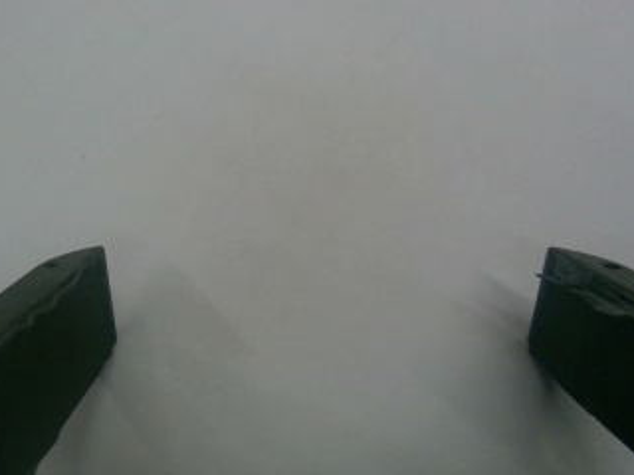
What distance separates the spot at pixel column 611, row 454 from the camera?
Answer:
Close to 0.086 m.
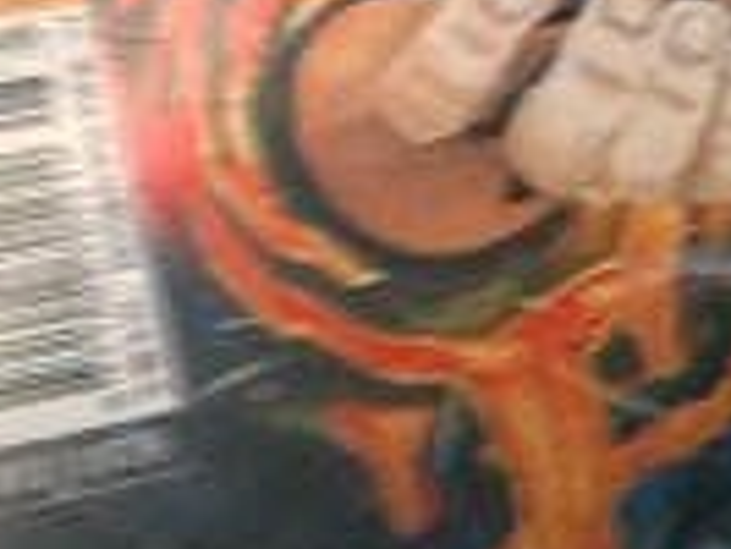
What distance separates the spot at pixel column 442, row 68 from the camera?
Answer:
Close to 0.095 m.
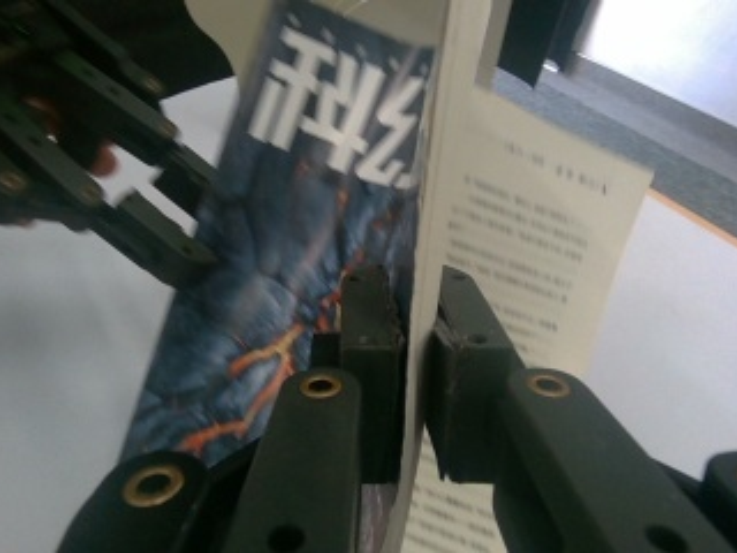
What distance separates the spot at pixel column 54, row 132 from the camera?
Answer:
Close to 0.202 m.
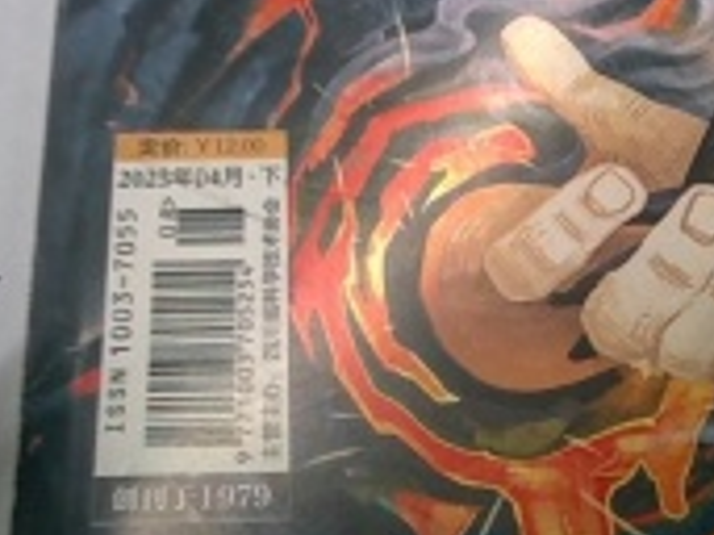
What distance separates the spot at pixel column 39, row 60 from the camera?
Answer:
Close to 0.118 m.
